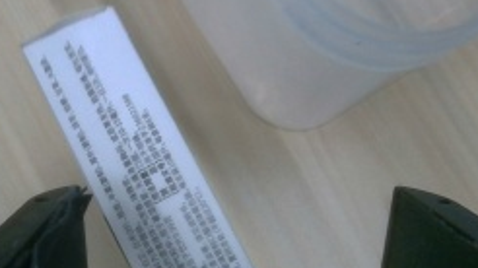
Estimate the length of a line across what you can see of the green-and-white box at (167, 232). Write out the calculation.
Physical size ≈ 2.7 cm
Edges: (127, 255), (219, 205)
Size in the image = sqrt((219 - 127)^2 + (255 - 205)^2) = 105 px
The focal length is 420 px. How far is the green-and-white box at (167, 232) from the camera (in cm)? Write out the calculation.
Depth = focal length * physical size / size in the image = 420 * 2.7 / 105 = 10.8 cm
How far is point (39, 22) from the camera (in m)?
0.212
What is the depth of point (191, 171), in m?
0.111
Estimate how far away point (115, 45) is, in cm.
11.4
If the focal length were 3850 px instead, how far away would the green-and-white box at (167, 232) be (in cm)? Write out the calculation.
Depth = focal length * physical size / size in the image = 3850 * 2.7 / 105 = 99.0 cm
